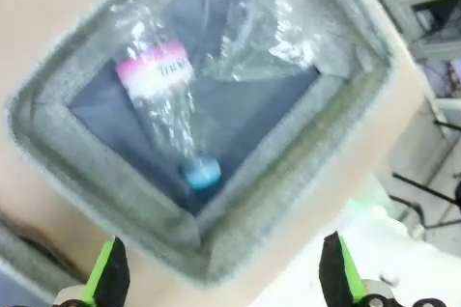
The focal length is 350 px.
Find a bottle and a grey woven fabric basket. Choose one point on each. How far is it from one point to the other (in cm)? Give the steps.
Bottle: at (154, 67), depth ~ 25.8 cm
Grey woven fabric basket: at (205, 241), depth ~ 32.7 cm
Offset in the image plane ~ 15.4 cm
Depth offset = 32.7 - 25.8 = 6.9 cm
Distance = sqrt(offset in the image plane**2 + depth offset**2) = sqrt(15.4**2 + 6.9**2) = 16.9 cm
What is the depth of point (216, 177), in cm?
30.4
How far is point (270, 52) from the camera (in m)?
0.33
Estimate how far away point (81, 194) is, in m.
0.23
